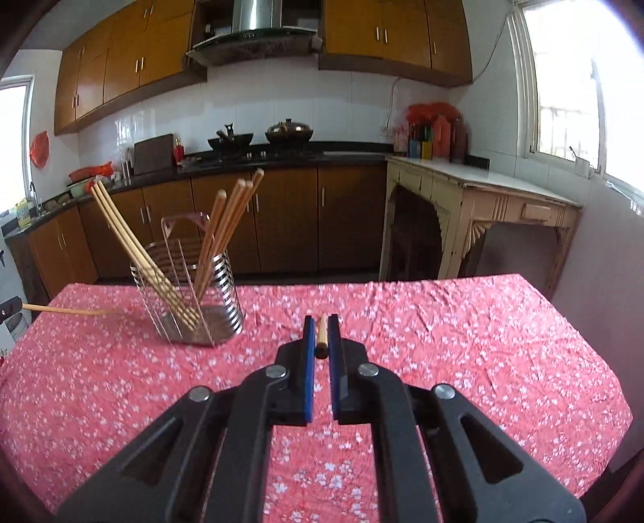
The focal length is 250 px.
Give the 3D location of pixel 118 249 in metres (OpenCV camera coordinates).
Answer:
(-1.513, -0.100, 1.382)

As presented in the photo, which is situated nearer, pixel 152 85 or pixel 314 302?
pixel 314 302

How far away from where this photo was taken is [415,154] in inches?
63.80

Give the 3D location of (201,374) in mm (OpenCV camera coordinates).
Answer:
(-152, 142, 265)

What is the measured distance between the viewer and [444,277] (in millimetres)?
744

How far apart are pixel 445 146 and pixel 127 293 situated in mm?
1841

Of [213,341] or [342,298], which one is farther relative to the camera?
[342,298]

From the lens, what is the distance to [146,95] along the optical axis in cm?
123.8

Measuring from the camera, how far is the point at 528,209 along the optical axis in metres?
0.616

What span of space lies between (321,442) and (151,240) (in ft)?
5.498

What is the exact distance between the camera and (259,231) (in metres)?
1.441

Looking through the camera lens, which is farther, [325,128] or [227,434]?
[325,128]

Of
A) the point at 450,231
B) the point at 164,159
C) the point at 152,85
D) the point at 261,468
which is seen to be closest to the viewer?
the point at 261,468

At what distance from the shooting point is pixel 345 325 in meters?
0.356

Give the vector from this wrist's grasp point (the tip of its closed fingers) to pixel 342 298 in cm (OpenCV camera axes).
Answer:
(3.5, 2.4, 28.6)

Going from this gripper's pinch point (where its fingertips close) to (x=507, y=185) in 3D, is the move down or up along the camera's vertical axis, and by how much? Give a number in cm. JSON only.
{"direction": "up", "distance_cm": 28.0}

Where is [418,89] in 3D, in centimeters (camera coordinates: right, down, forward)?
(78.9, -141.2, 153.6)

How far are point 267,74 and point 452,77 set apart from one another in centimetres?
136.4

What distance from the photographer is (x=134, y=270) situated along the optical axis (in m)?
0.274

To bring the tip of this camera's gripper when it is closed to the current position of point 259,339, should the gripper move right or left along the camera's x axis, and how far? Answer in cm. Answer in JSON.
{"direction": "left", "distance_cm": 8.8}

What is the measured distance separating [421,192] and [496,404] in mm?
819

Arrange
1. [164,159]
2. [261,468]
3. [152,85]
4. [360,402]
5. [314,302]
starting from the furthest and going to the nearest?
[164,159] > [152,85] > [314,302] > [360,402] > [261,468]

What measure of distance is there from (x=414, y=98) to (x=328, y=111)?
2.375 feet

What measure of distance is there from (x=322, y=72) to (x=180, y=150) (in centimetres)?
124.1

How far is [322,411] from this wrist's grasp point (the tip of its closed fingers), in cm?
16.1

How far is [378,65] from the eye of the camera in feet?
4.167

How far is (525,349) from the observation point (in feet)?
0.908
